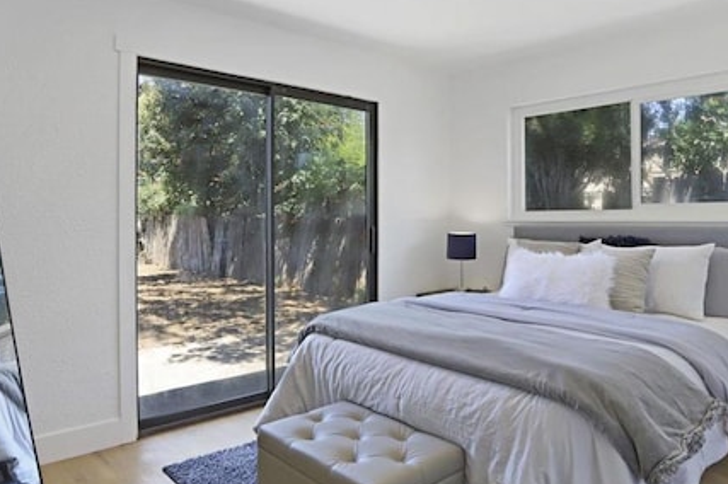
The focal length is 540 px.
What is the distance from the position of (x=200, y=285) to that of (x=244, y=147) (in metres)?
0.92

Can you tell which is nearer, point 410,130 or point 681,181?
point 681,181

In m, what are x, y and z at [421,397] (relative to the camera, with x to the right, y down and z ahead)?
(0.21, 0.59, 2.09)

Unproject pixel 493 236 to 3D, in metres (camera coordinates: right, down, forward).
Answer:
(1.06, -0.05, 4.56)

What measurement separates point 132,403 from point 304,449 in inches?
59.2

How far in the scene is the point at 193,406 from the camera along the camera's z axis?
330cm

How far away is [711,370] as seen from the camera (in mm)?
2352

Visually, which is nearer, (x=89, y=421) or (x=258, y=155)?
(x=89, y=421)

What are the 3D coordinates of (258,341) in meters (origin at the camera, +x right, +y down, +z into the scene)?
(-0.71, 0.66, 3.61)

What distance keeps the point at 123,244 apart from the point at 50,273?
1.28 feet

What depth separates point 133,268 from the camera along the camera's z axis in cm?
294

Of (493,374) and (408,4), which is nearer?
(493,374)

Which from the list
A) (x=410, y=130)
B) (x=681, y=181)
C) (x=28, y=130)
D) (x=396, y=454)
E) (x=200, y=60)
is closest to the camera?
(x=396, y=454)

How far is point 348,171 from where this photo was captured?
4.14m

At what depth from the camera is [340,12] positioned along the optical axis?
3.26 metres

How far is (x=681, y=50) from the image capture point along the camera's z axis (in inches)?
139

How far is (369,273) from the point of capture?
4.26 metres

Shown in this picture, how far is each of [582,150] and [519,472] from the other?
297 centimetres

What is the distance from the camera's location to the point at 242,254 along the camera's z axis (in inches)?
137

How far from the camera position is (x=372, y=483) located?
1.67 metres

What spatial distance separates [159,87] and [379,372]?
6.74 feet

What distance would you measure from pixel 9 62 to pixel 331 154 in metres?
2.12

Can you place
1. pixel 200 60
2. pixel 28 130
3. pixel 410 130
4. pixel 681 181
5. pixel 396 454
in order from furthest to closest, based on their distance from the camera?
pixel 410 130, pixel 681 181, pixel 200 60, pixel 28 130, pixel 396 454
